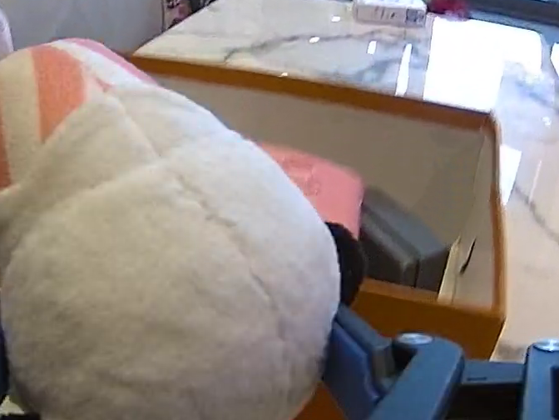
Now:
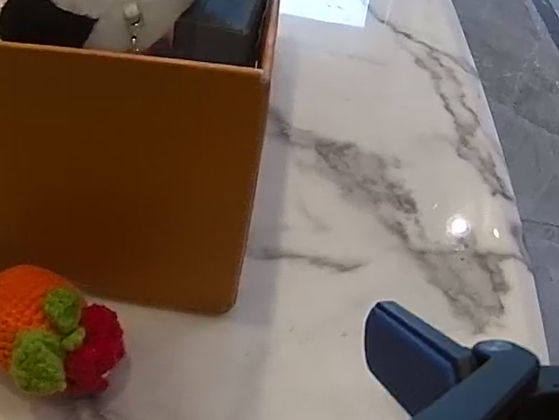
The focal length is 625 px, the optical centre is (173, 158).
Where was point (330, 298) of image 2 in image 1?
out of view
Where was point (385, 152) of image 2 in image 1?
hidden
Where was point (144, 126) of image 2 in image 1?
hidden
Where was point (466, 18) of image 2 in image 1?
out of view
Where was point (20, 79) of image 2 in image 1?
hidden
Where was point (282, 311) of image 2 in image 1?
out of view
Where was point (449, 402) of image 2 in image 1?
on the gripper
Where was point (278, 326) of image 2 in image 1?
out of view
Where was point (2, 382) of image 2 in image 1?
out of view
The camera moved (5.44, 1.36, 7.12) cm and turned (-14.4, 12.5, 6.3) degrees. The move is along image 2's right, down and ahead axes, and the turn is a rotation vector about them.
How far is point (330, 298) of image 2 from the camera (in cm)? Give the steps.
Same point in image 1: out of view, so can't triangulate
Estimated depth ≈ 26.0 cm
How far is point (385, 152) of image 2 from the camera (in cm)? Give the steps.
Same point in image 1: hidden, so can't triangulate
Estimated depth ≈ 32.9 cm
